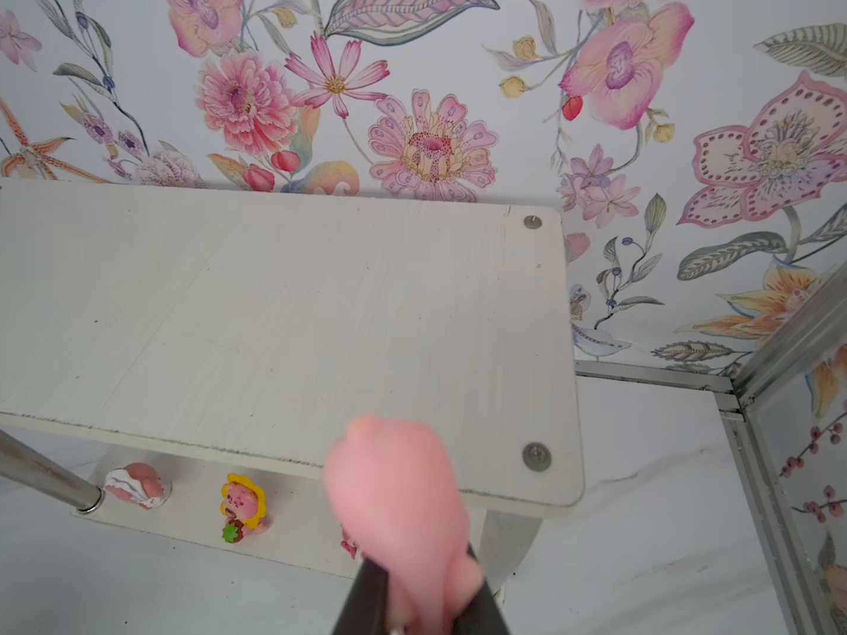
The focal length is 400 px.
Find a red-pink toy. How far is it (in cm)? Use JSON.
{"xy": [389, 499], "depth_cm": 8.5}
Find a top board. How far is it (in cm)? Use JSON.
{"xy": [189, 323], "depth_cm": 23.6}
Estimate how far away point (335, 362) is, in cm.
21.2
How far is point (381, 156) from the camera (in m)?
0.468
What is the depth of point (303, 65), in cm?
40.6
